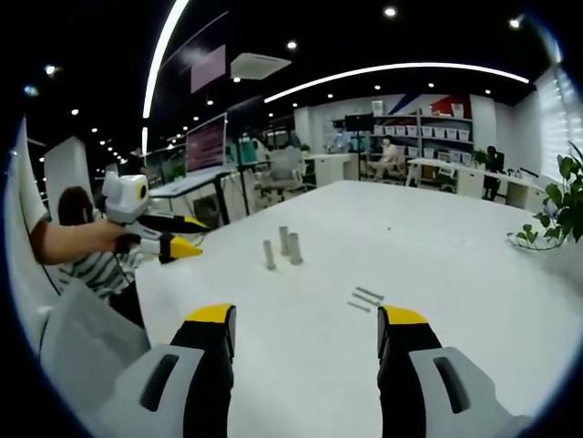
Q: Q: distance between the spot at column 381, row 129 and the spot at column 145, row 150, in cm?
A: 656.0
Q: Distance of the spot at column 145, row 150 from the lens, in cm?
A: 376.4
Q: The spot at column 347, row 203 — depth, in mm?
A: 739
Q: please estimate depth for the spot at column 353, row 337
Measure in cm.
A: 21.7
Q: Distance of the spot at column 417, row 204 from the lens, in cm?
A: 66.6
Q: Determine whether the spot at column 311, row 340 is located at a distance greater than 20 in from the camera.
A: nope
